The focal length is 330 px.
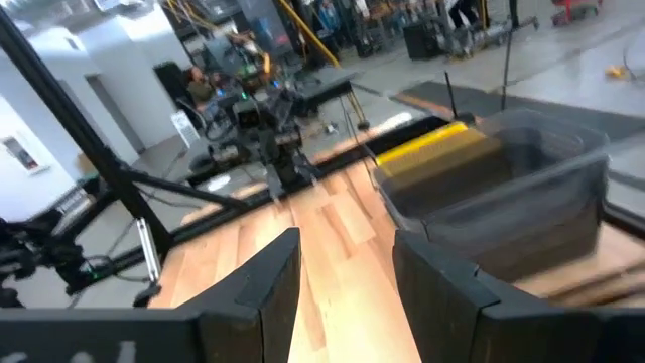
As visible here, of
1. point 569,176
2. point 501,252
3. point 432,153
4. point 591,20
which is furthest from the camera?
point 591,20

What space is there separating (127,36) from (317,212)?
16.824ft

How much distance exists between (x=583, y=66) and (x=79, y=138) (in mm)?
3369

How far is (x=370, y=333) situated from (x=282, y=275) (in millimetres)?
386

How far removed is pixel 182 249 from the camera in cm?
80.7

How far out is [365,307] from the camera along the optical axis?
1.482 ft

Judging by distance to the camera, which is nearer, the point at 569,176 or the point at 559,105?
the point at 569,176

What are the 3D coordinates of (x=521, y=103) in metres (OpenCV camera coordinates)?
(1.541, -0.609, 2.478)

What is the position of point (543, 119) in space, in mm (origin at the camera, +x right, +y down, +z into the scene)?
(250, -71, 361)

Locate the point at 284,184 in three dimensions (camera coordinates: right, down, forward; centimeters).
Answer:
(-9.1, 0.3, 84.8)

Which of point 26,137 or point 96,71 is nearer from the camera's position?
point 26,137

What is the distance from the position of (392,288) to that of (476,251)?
0.181m

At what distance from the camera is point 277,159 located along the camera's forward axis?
0.818 m

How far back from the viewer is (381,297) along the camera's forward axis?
45.6 centimetres

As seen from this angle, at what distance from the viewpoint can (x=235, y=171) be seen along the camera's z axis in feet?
3.740

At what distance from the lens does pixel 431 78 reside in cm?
365.9

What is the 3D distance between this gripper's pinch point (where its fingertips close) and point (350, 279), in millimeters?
419

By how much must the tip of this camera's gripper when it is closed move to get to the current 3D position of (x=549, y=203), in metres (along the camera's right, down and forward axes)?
(0.199, 0.000, 0.186)

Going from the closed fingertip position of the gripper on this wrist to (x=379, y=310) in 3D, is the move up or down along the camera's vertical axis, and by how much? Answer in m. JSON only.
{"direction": "down", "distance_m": 0.152}

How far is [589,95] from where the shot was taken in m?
2.211

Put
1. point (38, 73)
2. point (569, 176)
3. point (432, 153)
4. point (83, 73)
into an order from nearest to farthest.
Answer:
point (569, 176), point (432, 153), point (38, 73), point (83, 73)

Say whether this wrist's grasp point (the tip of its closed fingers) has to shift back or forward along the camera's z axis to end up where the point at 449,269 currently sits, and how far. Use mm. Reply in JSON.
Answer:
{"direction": "back", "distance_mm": 34}

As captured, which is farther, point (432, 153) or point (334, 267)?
point (334, 267)

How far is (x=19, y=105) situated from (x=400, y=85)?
4136 millimetres

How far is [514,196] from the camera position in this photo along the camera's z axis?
0.905ft

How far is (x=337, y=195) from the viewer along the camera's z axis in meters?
0.743

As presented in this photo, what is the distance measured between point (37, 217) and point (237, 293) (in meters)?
0.967
